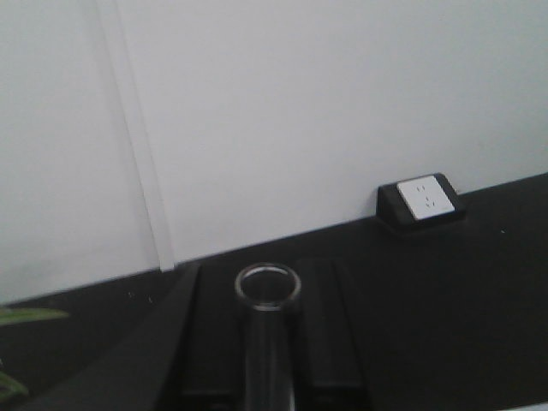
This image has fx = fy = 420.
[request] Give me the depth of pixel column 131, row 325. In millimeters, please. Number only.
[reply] 646
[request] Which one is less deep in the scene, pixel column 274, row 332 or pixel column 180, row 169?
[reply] pixel column 274, row 332
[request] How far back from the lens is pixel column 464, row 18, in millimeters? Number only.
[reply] 761
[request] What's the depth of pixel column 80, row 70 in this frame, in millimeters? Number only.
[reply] 601
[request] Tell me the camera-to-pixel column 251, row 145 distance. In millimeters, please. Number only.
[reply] 732
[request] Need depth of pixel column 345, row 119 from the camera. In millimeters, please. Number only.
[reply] 769
